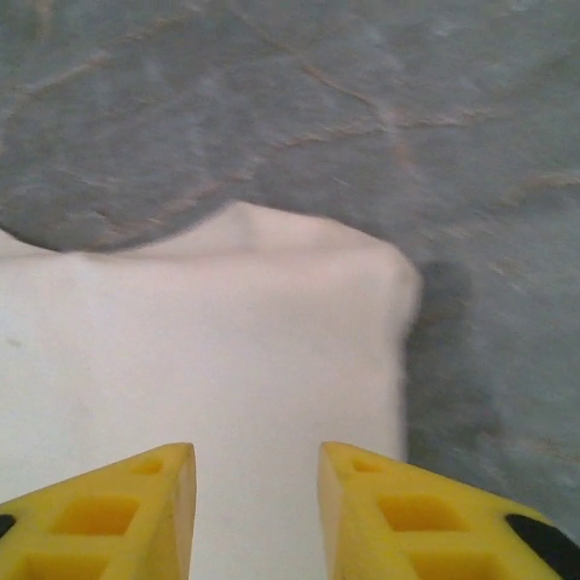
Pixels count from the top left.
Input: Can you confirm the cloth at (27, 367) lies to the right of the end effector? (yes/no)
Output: No.
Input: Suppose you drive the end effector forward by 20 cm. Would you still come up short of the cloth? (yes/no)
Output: No.
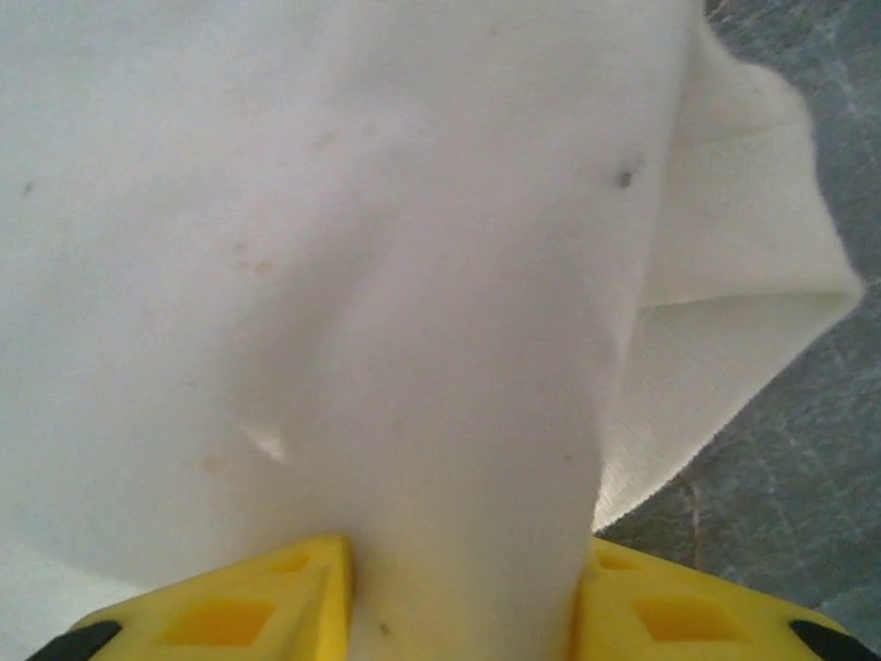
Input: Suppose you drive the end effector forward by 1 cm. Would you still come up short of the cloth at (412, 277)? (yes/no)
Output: Yes.
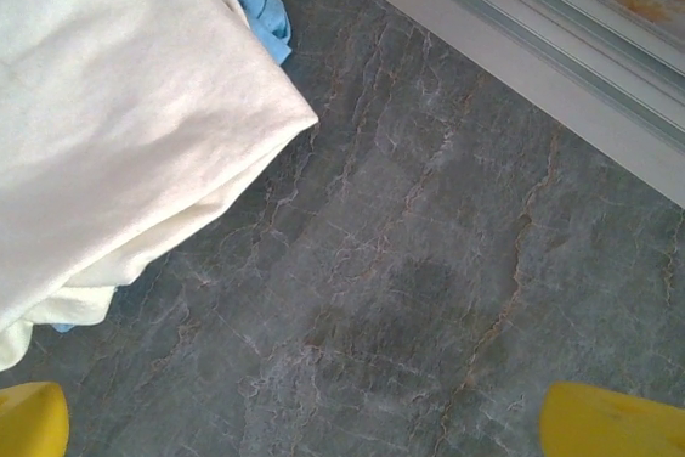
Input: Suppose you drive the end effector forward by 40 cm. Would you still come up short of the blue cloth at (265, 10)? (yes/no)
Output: No.
